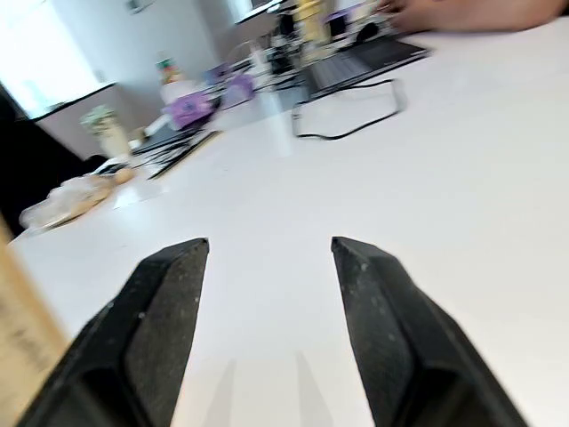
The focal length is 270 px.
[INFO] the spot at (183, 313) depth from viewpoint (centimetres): 8.0
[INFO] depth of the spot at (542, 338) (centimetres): 13.7
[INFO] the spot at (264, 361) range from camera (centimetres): 18.3
